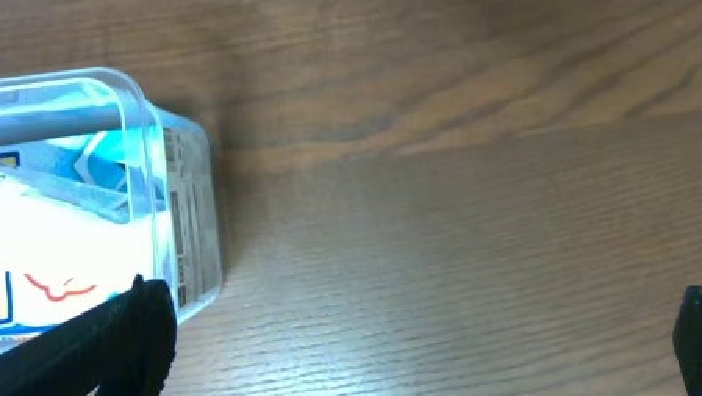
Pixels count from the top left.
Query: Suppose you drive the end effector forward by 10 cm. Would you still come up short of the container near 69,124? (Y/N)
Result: Y
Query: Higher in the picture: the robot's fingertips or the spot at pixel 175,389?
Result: the robot's fingertips
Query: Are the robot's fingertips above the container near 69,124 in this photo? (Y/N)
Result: N
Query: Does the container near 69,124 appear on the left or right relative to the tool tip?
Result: left
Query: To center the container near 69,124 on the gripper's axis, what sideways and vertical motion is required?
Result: left 19.4 cm, down 3.5 cm
